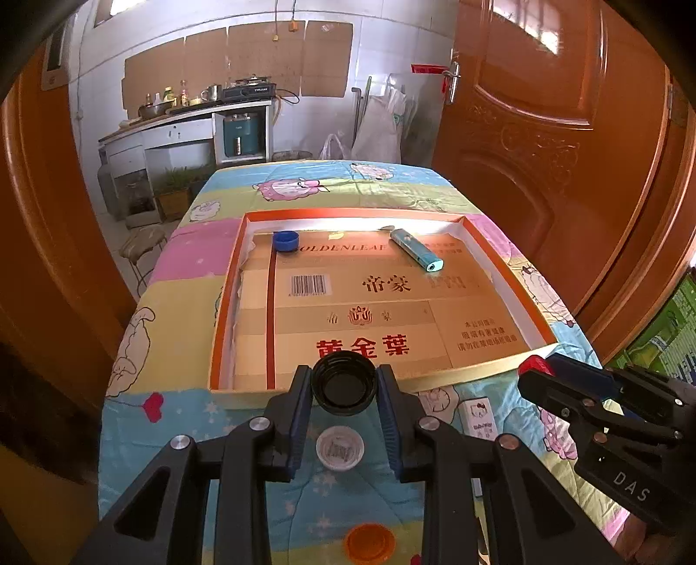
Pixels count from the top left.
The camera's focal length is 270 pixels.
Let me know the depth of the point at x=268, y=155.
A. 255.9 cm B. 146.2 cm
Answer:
B
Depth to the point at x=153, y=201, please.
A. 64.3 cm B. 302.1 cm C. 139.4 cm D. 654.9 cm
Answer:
C
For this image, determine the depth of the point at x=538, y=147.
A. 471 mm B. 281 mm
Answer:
A
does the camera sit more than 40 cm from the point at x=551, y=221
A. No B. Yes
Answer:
B
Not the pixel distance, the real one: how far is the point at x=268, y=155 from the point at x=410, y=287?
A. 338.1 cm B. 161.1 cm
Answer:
B
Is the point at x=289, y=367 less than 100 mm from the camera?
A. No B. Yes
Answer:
A
